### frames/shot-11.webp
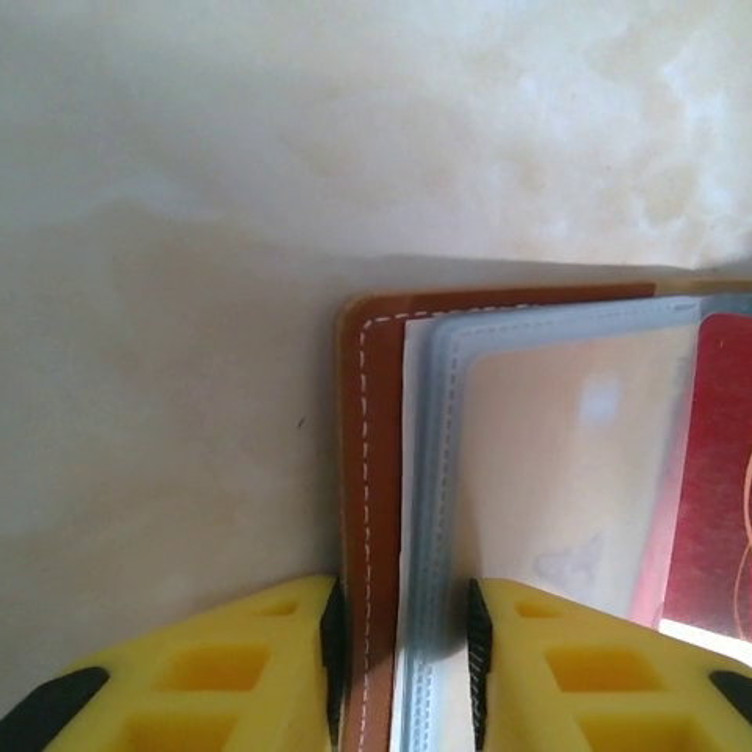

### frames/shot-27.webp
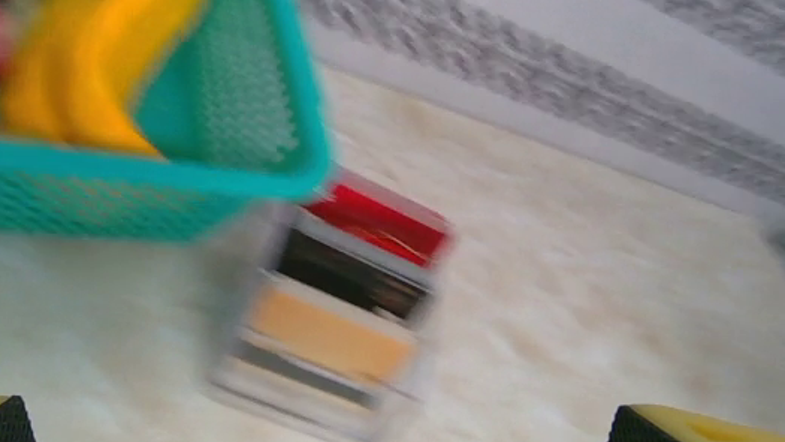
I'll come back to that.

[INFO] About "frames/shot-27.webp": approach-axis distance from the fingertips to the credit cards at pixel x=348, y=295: 20.2 cm
